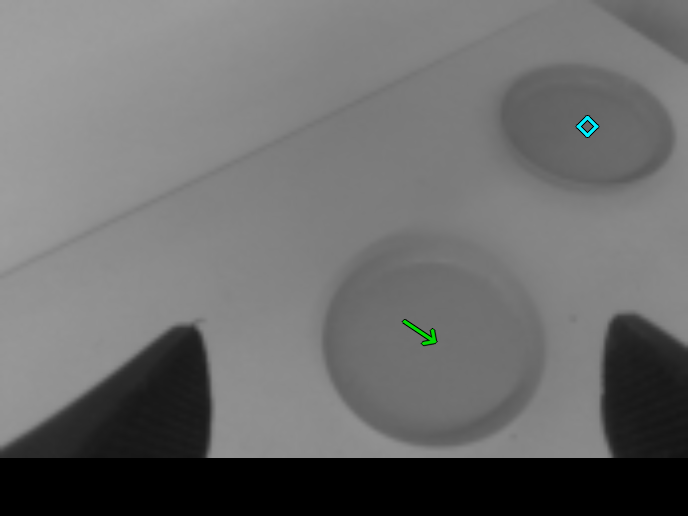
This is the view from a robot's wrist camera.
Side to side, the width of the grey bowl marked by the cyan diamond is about 189 millimeters.
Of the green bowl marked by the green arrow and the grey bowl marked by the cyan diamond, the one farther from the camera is the grey bowl.
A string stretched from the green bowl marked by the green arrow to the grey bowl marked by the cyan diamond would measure 326 millimeters.
